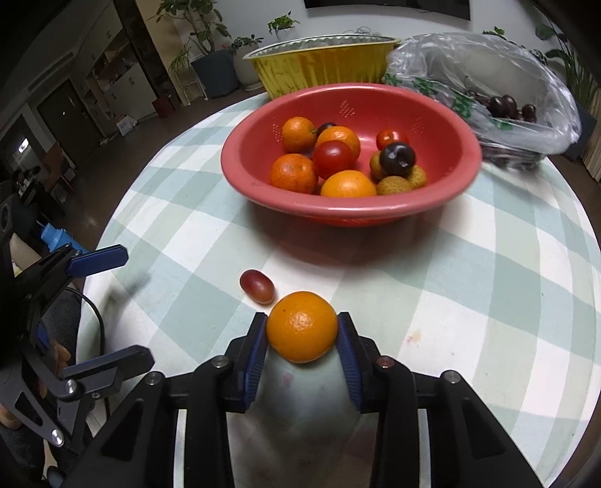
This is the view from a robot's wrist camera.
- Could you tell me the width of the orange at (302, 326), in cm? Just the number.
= 3.5
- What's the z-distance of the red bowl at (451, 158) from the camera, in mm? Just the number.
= 130
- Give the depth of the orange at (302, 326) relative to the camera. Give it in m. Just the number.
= 0.103
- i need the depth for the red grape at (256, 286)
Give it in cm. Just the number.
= 14.0
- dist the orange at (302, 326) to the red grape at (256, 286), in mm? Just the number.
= 49
